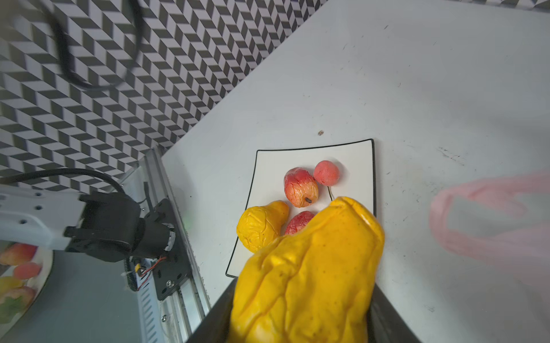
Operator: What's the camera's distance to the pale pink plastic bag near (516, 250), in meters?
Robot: 0.20 m
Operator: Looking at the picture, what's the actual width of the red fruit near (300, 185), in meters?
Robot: 0.05 m
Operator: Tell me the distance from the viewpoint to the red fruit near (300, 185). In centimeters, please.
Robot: 28 cm
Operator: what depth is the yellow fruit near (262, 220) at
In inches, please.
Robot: 10 in
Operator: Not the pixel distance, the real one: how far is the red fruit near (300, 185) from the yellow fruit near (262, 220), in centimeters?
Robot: 7 cm
